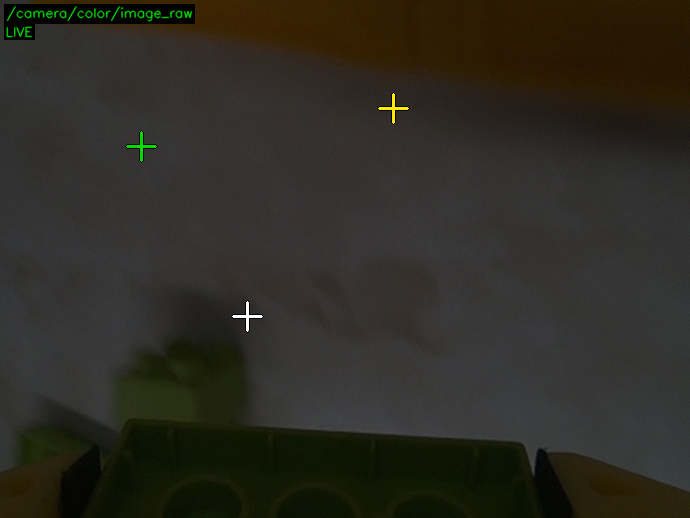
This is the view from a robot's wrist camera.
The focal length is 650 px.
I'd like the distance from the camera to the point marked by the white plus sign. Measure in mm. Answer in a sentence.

I'd say 213 mm.

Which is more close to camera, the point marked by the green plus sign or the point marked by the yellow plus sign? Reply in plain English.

The point marked by the yellow plus sign, it seems.

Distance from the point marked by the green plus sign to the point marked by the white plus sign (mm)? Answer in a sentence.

That's roughly 70 mm.

